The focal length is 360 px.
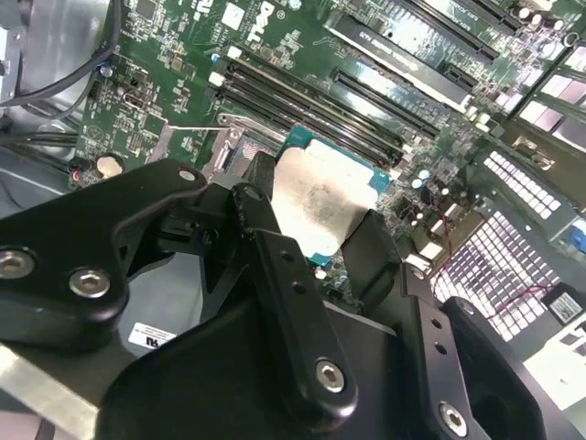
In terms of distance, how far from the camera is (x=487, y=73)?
0.26 meters

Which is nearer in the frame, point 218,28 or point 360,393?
point 360,393

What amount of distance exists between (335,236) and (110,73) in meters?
0.21

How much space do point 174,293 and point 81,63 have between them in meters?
0.19

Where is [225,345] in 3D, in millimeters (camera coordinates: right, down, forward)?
(-12, 24, 67)

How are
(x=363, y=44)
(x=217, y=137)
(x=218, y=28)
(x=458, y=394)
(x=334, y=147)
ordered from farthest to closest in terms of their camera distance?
(x=217, y=137) > (x=218, y=28) > (x=363, y=44) > (x=334, y=147) > (x=458, y=394)

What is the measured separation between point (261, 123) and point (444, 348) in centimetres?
22.5

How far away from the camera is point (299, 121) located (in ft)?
0.90

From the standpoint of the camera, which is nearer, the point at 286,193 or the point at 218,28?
the point at 286,193

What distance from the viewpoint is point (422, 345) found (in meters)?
0.08

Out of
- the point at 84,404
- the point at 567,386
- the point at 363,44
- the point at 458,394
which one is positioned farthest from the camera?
the point at 567,386

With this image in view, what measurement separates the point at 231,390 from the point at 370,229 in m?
0.10

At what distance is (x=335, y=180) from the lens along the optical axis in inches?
5.56

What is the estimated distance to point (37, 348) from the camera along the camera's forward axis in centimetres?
5.6

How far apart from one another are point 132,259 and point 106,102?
0.22m

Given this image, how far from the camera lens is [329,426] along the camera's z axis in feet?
0.19

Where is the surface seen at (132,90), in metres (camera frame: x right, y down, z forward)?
(-0.115, -0.092, 0.260)

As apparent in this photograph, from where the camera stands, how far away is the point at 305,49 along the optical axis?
0.25 m

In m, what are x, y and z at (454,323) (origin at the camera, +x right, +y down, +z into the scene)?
(0.049, 0.031, 0.108)

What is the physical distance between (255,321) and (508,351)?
0.238ft

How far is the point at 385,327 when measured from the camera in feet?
0.31

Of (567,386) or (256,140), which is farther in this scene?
(567,386)

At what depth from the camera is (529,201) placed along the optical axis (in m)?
0.22
